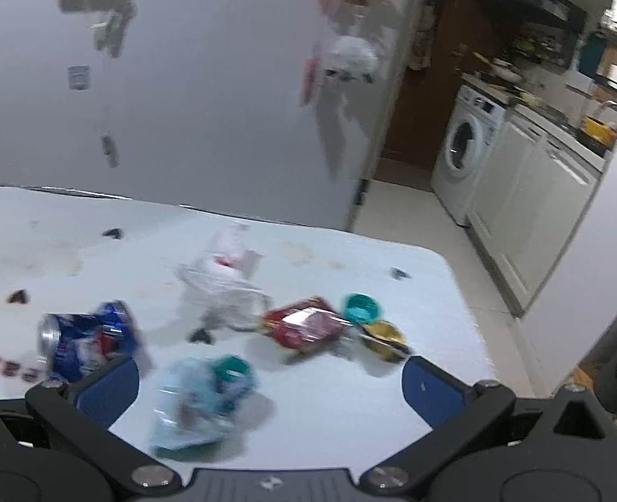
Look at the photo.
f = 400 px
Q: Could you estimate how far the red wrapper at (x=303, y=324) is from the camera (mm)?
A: 427
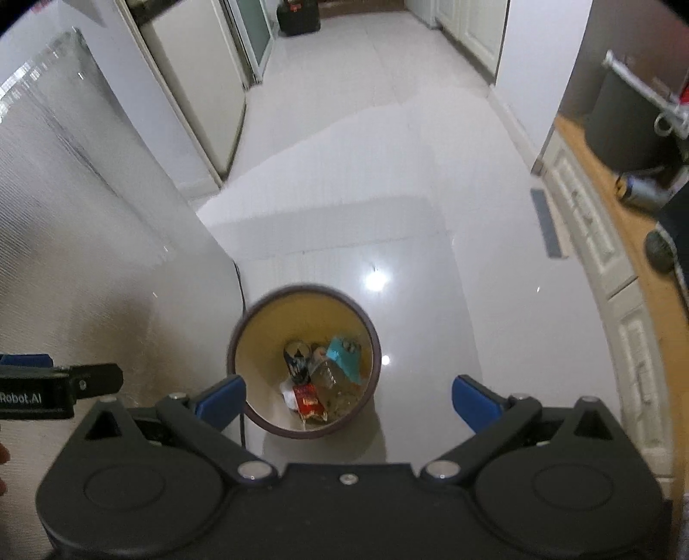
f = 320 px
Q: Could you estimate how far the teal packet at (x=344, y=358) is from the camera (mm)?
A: 600
